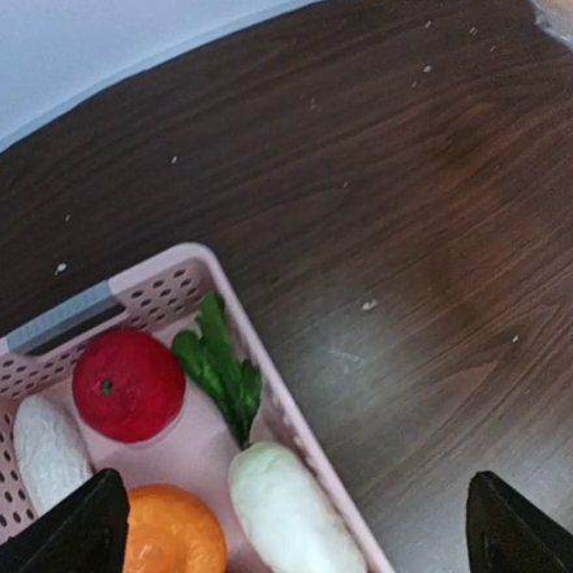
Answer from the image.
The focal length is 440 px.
Input: Pushing the white radish at pixel 54,465 from its right side in the image, would it travel toward the middle or the edge of the photo?
Output: the edge
Input: Taking leftward in the camera view as positive, is the sideways position of the white radish at pixel 54,465 minus that of the gripper positive or negative?
Output: positive
